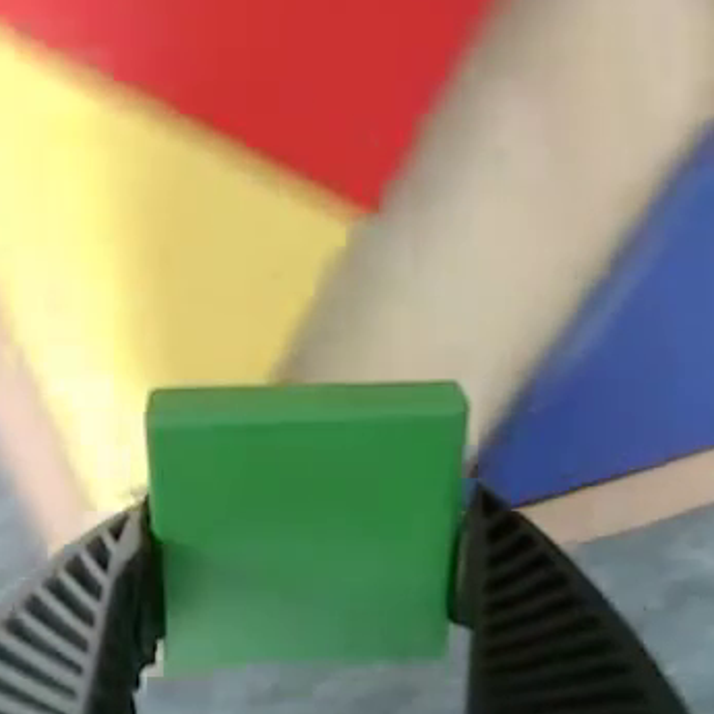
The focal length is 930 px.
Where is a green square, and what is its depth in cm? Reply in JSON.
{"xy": [305, 499], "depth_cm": 11.2}
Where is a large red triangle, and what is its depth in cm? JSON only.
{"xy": [305, 34], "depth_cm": 12.0}
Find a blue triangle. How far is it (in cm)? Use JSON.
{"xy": [640, 390], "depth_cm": 14.4}
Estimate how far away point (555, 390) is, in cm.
14.4
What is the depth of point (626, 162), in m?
0.135
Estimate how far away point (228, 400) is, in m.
0.110
